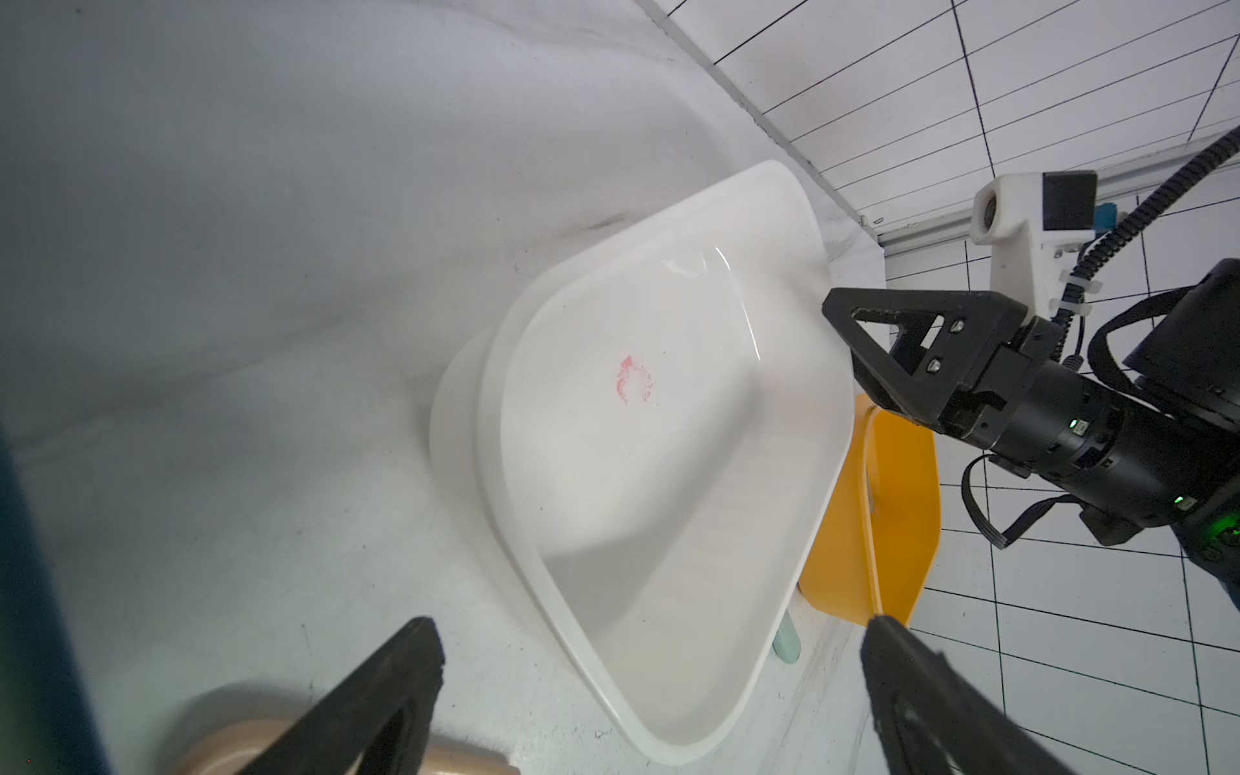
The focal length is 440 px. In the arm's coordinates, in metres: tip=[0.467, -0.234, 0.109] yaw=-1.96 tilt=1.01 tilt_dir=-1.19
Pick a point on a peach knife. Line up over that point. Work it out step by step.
Peach knife: at (221, 744)
Where the gripper would land: (457, 573)
Offset right in the picture ~ -0.057 m
Offset up in the picture ~ -0.028 m
Picture right, in the arm's axes = (cos(yaw), sin(yaw)) = (cos(-1.96), sin(-1.96)) = (-0.379, -0.925)
Picture up, in the arm's axes = (-sin(yaw), cos(yaw)) = (0.925, -0.379)
Move = offset right * picture right + offset up * picture up = -0.057 * (-0.379, -0.925) + (-0.028) * (0.925, -0.379) = (-0.004, 0.063) m
Target = tip + move = (0.467, -0.234) + (-0.004, 0.063) = (0.463, -0.171) m
Distance to move = sqrt((-0.004)**2 + 0.063**2) = 0.063 m
Lined up before the move (within 0.02 m)? 0.063 >= 0.02, so no
